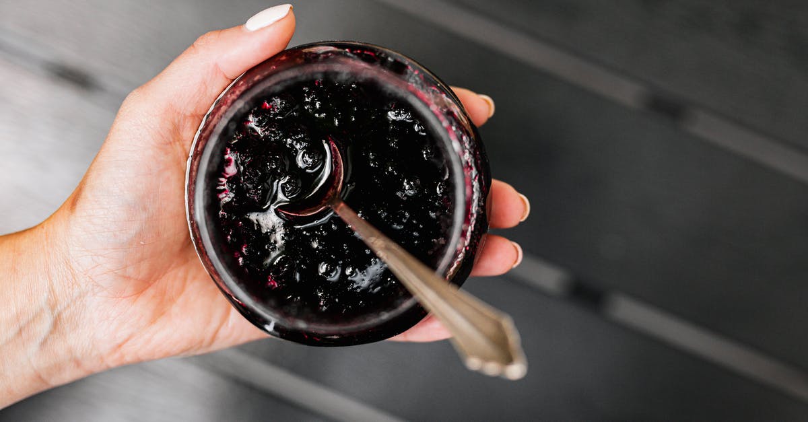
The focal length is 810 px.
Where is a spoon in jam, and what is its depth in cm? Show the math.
Pixel: (427, 286)
Opposite edges: (318, 187), (524, 373)
Span in pixels = √((524 - 318)² + (373 - 187)²) = 278 px
Physical span ≈ 6.9 cm
Distance from the camera = focal length · physical span / span in pixels = 810 · 6.9 / 278 = 20.1 cm
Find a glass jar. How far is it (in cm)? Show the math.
Pixel: (380, 85)
Opposite edges: (242, 313), (431, 73)
Span in pixels = √((431 - 242)² + (313 - 73)²) = 305 px
Physical span ≈ 9.8 cm
Distance from the camera = focal length · physical span / span in pixels = 810 · 9.8 / 305 = 26.0 cm
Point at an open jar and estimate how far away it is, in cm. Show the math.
Pixel: (382, 184)
Opposite edges: (227, 296), (440, 83)
Span in pixels = √((440 - 227)² + (296 - 83)²) = 301 px
Physical span ≈ 9.7 cm
Distance from the camera = focal length · physical span / span in pixels = 810 · 9.7 / 301 = 26.1 cm
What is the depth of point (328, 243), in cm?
25.8
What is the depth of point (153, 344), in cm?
32.7
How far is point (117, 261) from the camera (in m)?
0.30
